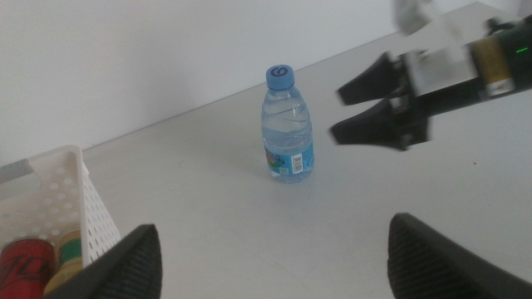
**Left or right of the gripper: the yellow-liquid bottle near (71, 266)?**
Going by the photo, left.

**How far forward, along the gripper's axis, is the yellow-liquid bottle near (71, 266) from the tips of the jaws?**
Roughly 8.4 inches.

